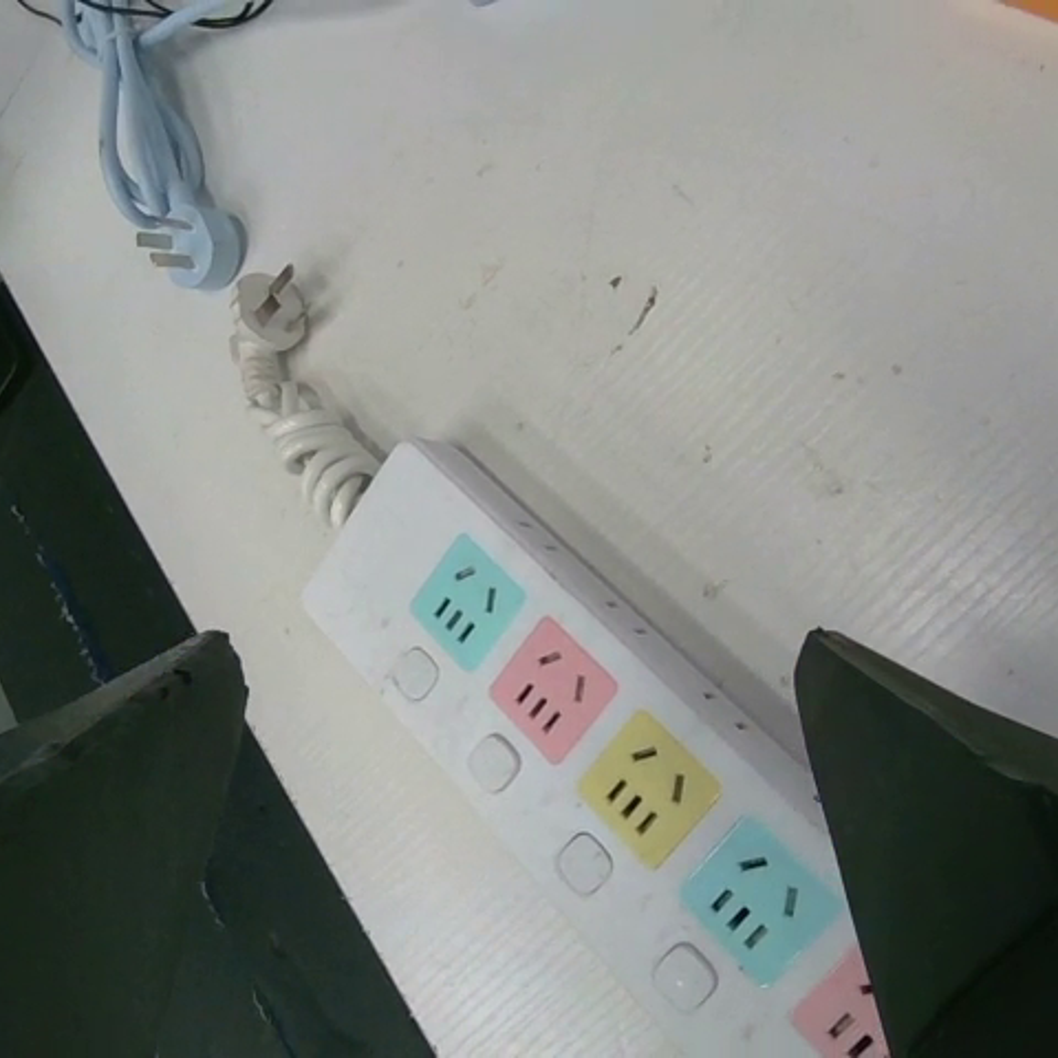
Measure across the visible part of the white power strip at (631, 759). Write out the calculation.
Physical span: about 8.0 cm
Edges: (518, 856), (715, 689)
Span in pixels = sqrt((715 - 518)^2 + (856 - 689)^2) = 258 px
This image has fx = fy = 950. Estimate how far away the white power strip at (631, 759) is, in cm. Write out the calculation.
Depth = focal length * physical span / span in pixels = 950 * 8.0 / 258 = 29.5 cm
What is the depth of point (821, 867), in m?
0.246
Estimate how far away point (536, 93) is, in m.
0.347
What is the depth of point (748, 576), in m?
0.290
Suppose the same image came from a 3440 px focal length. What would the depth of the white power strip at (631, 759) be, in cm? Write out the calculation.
Depth = focal length * physical span / span in pixels = 3440 * 8.0 / 258 = 106.7 cm
